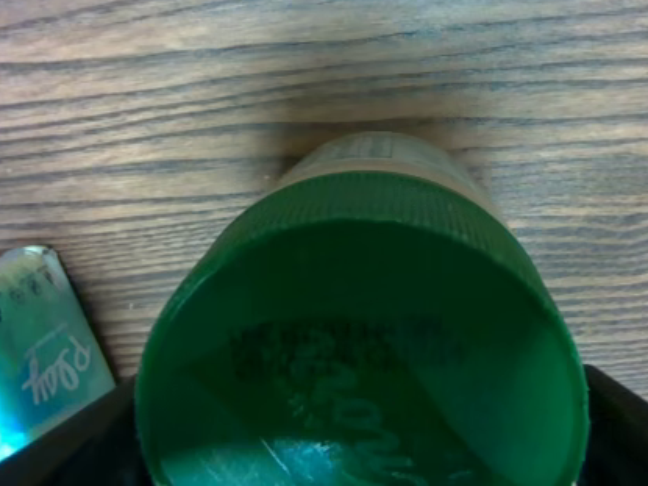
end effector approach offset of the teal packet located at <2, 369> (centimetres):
2.0
